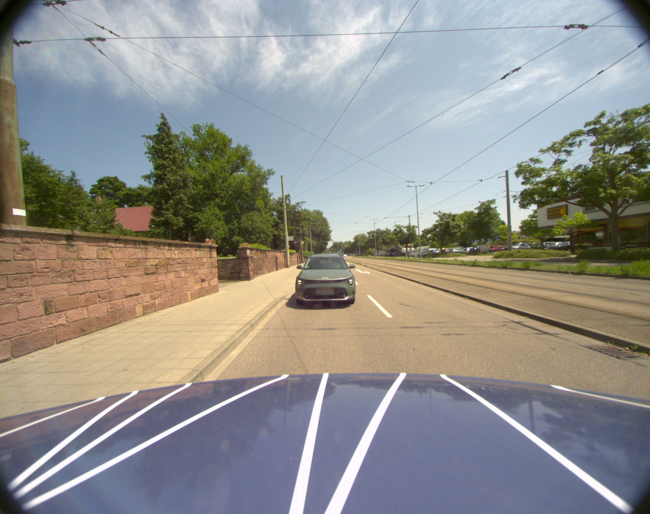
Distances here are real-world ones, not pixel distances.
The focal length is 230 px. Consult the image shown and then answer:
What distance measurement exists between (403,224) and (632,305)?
6358 cm

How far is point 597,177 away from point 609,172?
10.9ft

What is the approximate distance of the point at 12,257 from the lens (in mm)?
3396

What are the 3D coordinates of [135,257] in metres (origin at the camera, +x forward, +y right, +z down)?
(5.54, -4.63, -0.06)

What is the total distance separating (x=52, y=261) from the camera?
3854 mm

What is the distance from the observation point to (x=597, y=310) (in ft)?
18.2

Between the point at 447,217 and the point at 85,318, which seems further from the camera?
the point at 447,217

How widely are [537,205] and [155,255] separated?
87.1 feet

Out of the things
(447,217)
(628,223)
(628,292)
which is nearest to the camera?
(628,292)

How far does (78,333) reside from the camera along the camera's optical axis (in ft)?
13.7

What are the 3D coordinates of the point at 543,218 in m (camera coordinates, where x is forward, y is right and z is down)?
(30.24, 28.80, -5.48)

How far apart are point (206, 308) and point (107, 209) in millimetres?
23893

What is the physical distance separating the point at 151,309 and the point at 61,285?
2.11 meters

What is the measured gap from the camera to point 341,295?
21.2ft

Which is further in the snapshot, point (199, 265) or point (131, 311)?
point (199, 265)

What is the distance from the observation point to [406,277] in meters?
14.4

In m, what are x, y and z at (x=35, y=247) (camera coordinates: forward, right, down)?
(3.65, -4.65, -0.19)

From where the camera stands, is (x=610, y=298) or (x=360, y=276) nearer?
(x=610, y=298)

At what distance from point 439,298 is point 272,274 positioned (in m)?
13.6

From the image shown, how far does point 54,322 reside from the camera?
3822 mm

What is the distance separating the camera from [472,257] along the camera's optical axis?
1333 inches

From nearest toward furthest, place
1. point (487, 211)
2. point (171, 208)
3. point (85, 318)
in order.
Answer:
point (85, 318)
point (171, 208)
point (487, 211)

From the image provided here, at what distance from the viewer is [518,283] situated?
32.6 feet
